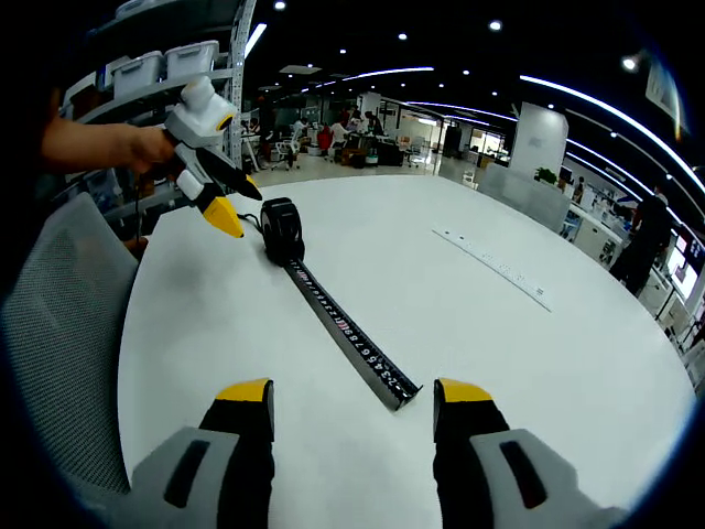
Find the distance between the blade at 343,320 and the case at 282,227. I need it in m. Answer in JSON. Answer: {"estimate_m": 0.153}
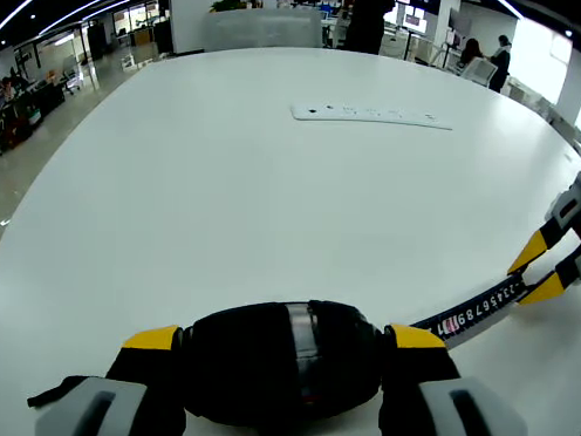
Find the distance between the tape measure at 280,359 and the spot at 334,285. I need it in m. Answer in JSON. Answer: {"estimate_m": 0.107}
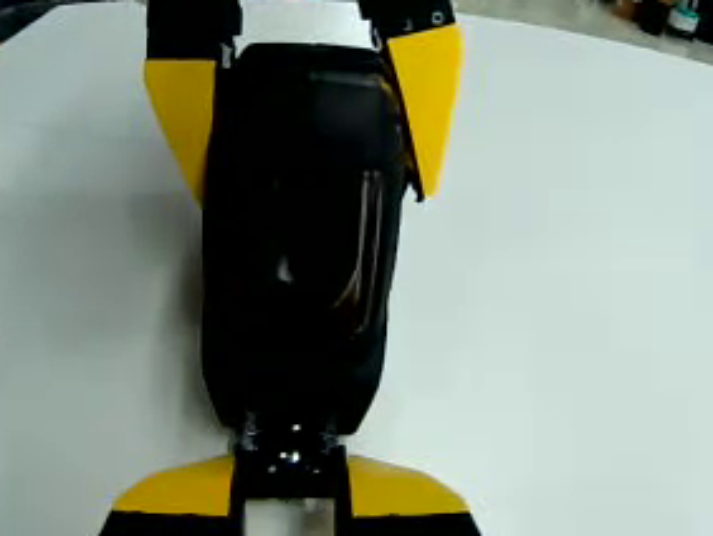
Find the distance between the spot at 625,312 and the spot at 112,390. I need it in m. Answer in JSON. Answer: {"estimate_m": 0.187}
